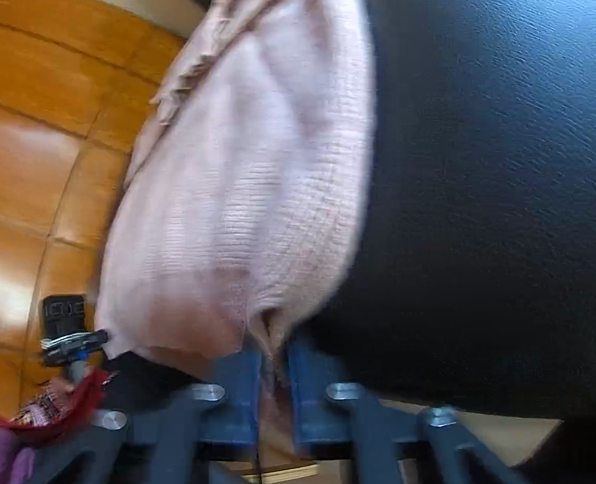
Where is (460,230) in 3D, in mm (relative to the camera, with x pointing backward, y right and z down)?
(-92, 51, -4)

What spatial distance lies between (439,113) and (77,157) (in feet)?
3.904

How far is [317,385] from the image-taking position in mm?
87

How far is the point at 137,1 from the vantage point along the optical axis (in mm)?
1054

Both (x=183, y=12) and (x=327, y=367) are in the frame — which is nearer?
(x=327, y=367)

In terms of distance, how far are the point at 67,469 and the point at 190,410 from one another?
0.036 metres

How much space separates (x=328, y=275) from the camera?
0.386ft

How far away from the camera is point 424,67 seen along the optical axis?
116 millimetres

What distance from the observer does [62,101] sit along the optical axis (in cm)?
88.8

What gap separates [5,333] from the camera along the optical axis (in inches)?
26.39

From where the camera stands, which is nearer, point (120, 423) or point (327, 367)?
point (120, 423)

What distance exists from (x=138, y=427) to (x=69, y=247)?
1.080 meters

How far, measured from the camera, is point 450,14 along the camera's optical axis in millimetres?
109

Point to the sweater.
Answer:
[254,171]

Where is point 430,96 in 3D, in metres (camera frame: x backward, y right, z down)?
(-0.111, 0.053, -0.057)

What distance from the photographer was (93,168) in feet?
3.148

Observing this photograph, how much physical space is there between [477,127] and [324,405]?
0.327 feet

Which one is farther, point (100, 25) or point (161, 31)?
point (161, 31)
